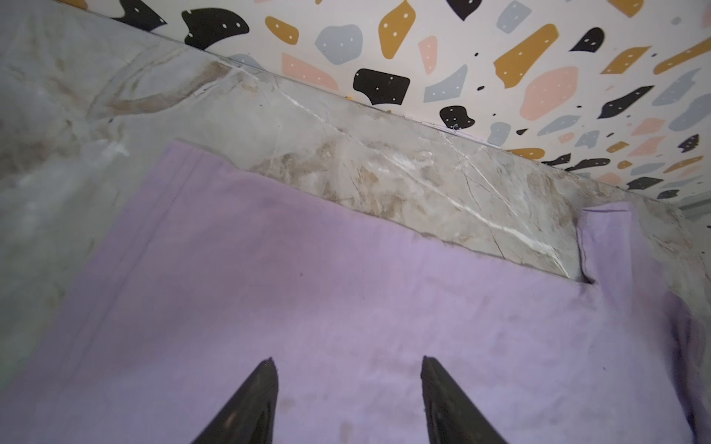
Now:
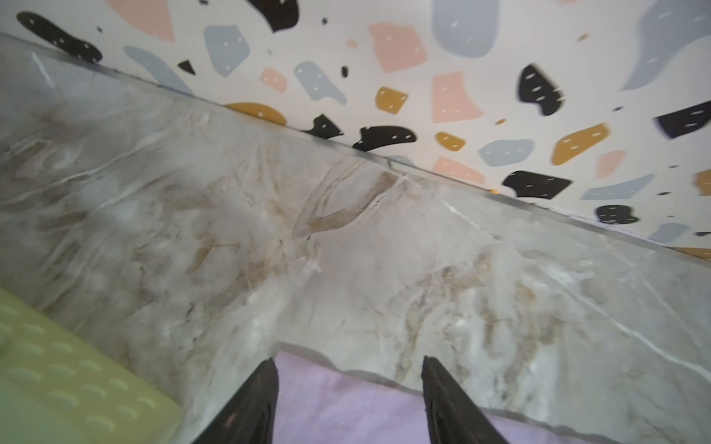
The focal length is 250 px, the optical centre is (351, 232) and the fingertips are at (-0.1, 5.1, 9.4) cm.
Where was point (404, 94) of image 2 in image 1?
out of view
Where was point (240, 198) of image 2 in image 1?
[5, 71]
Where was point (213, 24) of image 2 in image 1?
out of view
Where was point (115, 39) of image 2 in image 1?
out of view
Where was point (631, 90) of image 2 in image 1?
out of view
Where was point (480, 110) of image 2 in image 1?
out of view
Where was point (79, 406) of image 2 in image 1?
out of view
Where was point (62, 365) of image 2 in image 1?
out of view
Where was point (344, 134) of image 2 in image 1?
[166, 23]
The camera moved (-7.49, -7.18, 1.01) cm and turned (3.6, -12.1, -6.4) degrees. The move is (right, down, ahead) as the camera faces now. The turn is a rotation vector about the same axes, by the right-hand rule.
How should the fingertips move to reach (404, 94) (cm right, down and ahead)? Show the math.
Same point in image 1: out of view, so can't triangulate
Depth ≈ 17.5 cm
Right of the camera ≈ 3.7 cm
Down from the camera ≈ -9.1 cm
Offset = (right, down, depth) - fingertips = (3.7, -9.1, 17.5) - (-0.1, 5.1, 9.4) = (3.8, -14.2, 8.1) cm
Would closing now pinch that exact spot? no
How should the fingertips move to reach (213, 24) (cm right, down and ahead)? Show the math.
Same point in image 1: out of view, so can't triangulate
Depth ≈ 15.3 cm
Right of the camera ≈ -8.4 cm
Down from the camera ≈ -11.9 cm
Offset = (right, down, depth) - fingertips = (-8.4, -11.9, 15.3) - (-0.1, 5.1, 9.4) = (-8.3, -17.0, 5.9) cm
Would closing now pinch that exact spot? no
